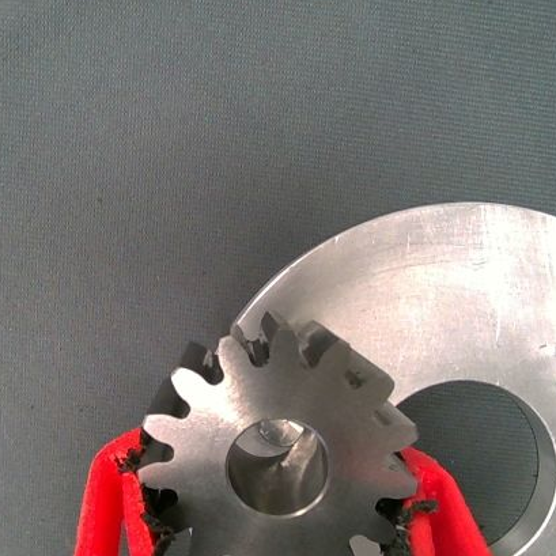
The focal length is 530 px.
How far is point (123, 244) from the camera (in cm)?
12.9
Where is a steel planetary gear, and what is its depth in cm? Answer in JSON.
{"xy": [299, 449], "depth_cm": 9.2}
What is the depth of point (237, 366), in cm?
7.7
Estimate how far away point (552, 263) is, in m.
0.118
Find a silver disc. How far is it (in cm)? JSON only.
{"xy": [446, 292], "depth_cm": 11.9}
